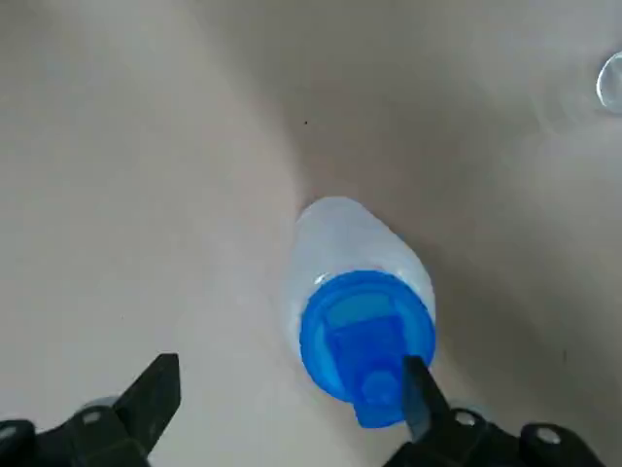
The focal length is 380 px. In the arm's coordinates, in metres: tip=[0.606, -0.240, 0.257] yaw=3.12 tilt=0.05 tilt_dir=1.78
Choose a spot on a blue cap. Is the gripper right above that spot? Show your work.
Blue cap: pixel (365, 320)
Going straight down, the gripper lands at: (294, 342)
Offset right in the picture ≈ 0.031 m
Offset up in the picture ≈ 0.015 m
Picture right, in the arm's axes = (cos(yaw), sin(yaw)) = (cos(3.12), sin(3.12)) = (-1.000, 0.022)
Picture up, in the arm's axes = (-sin(yaw), cos(yaw)) = (-0.022, -1.000)
Move = offset right × picture right + offset up × picture up = 0.031 × (-1.000, 0.022) + 0.015 × (-0.022, -1.000) = (-0.031, -0.014) m
New position = tip + move = (0.606, -0.240) + (-0.031, -0.014) = (0.575, -0.254) m
Length of the move = √((-0.031)² + (-0.014)²) = 0.034 m
Lined up (within 0.02 m)? 0.034 ≥ 0.02, so no
